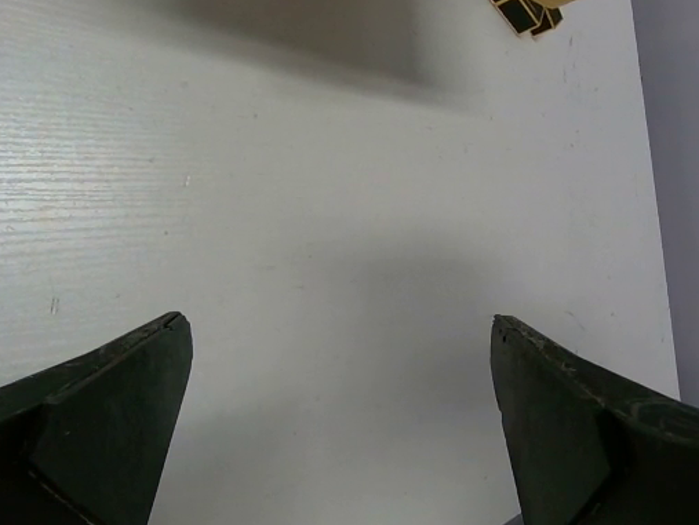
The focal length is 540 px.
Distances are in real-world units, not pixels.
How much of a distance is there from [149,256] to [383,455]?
0.185 metres

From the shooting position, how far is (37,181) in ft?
0.736

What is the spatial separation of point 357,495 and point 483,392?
0.431 ft

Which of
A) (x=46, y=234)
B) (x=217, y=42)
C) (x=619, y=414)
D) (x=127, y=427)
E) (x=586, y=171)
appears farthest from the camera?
(x=586, y=171)

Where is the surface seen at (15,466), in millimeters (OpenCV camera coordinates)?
(-46, 28, 75)

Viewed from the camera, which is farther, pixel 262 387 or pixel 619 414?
pixel 262 387

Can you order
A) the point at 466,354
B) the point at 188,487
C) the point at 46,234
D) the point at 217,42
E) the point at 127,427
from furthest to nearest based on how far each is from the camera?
the point at 466,354, the point at 217,42, the point at 188,487, the point at 46,234, the point at 127,427

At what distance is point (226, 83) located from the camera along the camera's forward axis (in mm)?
284

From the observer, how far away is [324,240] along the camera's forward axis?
31.6 centimetres

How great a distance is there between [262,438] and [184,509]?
0.162ft

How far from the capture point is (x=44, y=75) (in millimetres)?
229

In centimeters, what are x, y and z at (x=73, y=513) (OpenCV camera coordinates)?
(-4.6, 4.2, 9.0)

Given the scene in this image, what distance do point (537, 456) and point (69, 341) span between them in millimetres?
195

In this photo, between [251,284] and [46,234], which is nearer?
[46,234]

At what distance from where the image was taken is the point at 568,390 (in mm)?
92

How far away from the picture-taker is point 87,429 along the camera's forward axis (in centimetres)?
9.4

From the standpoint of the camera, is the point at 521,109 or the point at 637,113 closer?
the point at 521,109

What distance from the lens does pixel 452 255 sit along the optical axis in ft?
1.276

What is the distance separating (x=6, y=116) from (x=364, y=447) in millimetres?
248

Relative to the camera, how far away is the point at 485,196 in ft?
1.377

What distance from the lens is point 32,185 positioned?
223mm

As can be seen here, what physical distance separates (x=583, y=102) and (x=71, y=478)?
0.565 metres

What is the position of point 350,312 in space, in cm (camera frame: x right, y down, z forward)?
(0.1, 3.0, 32.4)
